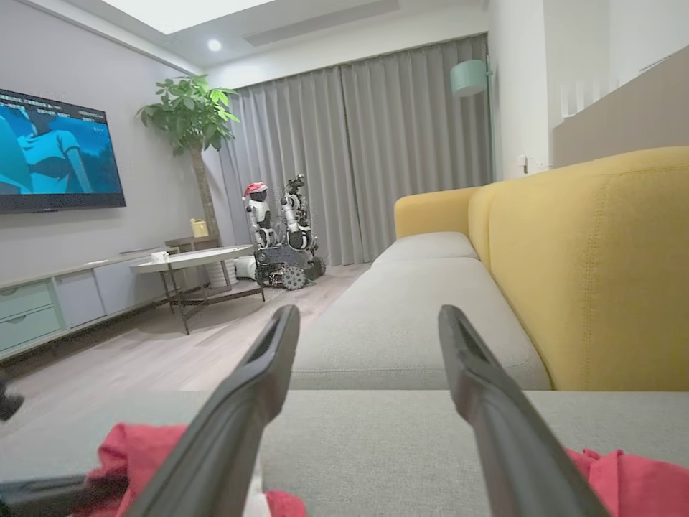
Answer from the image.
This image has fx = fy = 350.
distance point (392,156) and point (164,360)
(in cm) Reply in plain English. Between point (392,156) and point (164,360), the distance is 285.5 centimetres.
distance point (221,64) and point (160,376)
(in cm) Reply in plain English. Between point (221,64) and point (160,376), the distance is 357.1 centimetres.
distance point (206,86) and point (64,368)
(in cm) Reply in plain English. Between point (206,86) and point (64,368), the distance is 275.5 centimetres.
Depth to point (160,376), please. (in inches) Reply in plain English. Point (160,376) lies at roughly 63.6 inches from the camera.
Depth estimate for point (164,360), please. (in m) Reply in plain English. The camera is separated from point (164,360) by 1.817 metres.
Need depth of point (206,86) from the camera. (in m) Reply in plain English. Relative to the camera, point (206,86) sits at a depth of 3.542 metres.
